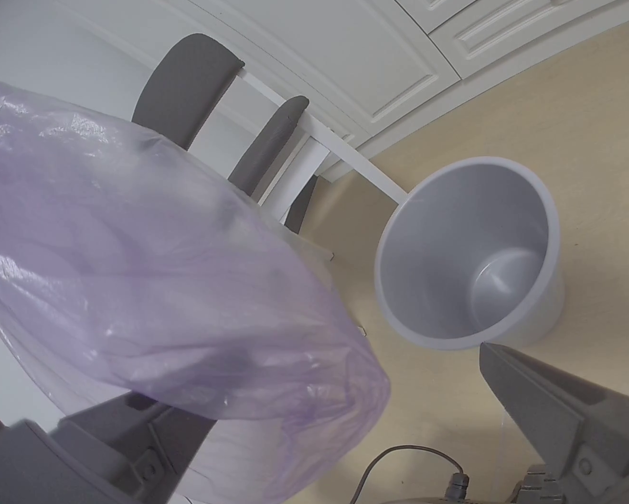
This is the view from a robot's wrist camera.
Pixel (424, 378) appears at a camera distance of 17 inches.
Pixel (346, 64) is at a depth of 25 inches.
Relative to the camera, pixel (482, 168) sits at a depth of 10 inches.
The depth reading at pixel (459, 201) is 12 inches.
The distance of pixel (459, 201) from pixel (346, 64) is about 25 inches.
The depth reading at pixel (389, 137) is 34 inches.
